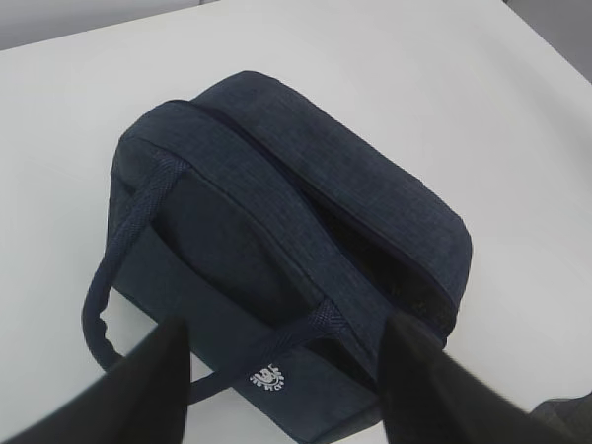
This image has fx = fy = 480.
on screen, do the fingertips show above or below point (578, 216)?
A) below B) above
A) below

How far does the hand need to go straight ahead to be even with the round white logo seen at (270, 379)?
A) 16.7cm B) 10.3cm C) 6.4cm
A) 16.7cm

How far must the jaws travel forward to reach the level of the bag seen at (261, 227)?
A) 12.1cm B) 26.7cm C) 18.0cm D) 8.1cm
A) 12.1cm

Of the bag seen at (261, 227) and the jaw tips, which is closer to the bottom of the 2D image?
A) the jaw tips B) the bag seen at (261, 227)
A) the jaw tips

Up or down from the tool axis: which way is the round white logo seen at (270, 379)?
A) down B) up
A) down

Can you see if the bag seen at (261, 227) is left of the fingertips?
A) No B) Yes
B) Yes

